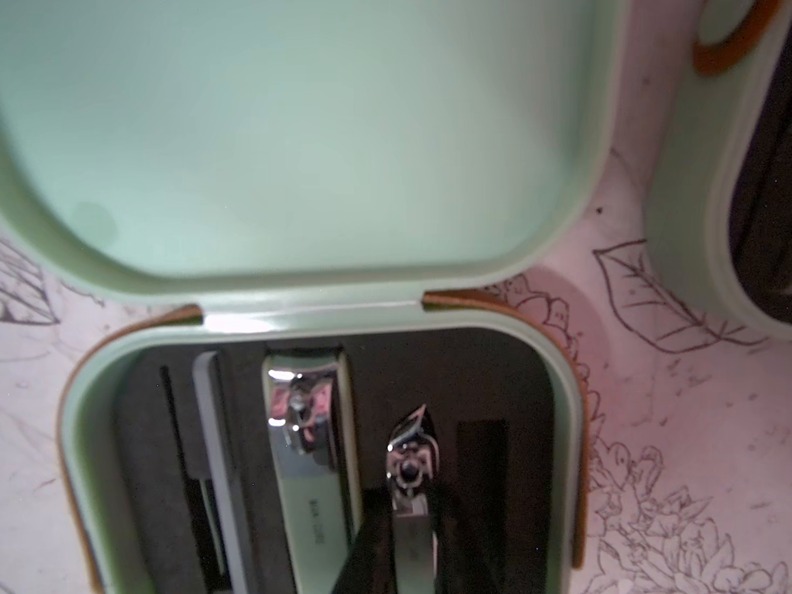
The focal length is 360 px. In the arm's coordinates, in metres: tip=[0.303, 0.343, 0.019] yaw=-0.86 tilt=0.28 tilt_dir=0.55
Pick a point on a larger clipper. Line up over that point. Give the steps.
Larger clipper: pixel (316, 499)
Going straight down, the gripper lands at: (416, 500)
Error right in the picture ≈ -0.024 m
Error up in the picture ≈ 0.010 m
Picture right, in the arm's axes = (cos(yaw), sin(yaw)) = (cos(-0.86), sin(-0.86)) = (0.652, -0.758)
Picture up, in the arm's axes = (-sin(yaw), cos(yaw)) = (0.758, 0.652)
Move = error right × picture right + error up × picture up = -0.024 × (0.652, -0.758) + 0.010 × (0.758, 0.652) = (-0.008, 0.025) m
Goal = tip + move = (0.303, 0.343) + (-0.008, 0.025) = (0.295, 0.368) m
Distance to move = √((-0.008)² + 0.025²) = 0.026 m
Already lined up (within 0.02 m)? 0.026 ≥ 0.02, so no
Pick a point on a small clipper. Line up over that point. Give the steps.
Small clipper: pixel (410, 470)
Going straight down, the gripper lands at: (416, 500)
Error right in the picture ≈ -0.002 m
Error up in the picture ≈ 0.016 m
Picture right, in the arm's axes = (cos(yaw), sin(yaw)) = (cos(-0.86), sin(-0.86)) = (0.652, -0.758)
Picture up, in the arm's axes = (-sin(yaw), cos(yaw)) = (0.758, 0.652)
Move = error right × picture right + error up × picture up = -0.002 × (0.652, -0.758) + 0.016 × (0.758, 0.652) = (0.011, 0.012) m
Goal = tip + move = (0.303, 0.343) + (0.011, 0.012) = (0.314, 0.355) m
Distance to move = √(0.011² + 0.012²) = 0.016 m
Already lined up (within 0.02 m)? 0.016 < 0.02, so yes
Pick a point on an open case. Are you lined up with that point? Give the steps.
Open case: pixel (569, 444)
Going straight down, the gripper lands at: (416, 500)
Error right in the picture ≈ 0.037 m
Error up in the picture ≈ 0.022 m
Picture right, in the arm's axes = (cos(yaw), sin(yaw)) = (cos(-0.86), sin(-0.86)) = (0.652, -0.758)
Picture up, in the arm's axes = (-sin(yaw), cos(yaw)) = (0.758, 0.652)
Move = error right × picture right + error up × picture up = 0.037 × (0.652, -0.758) + 0.022 × (0.758, 0.652) = (0.041, -0.014) m
Goal = tip + move = (0.303, 0.343) + (0.041, -0.014) = (0.344, 0.329) m
Distance to move = √(0.041² + (-0.014)²) = 0.043 m
Lined up (within 0.02 m)? 0.043 ≥ 0.02, so no
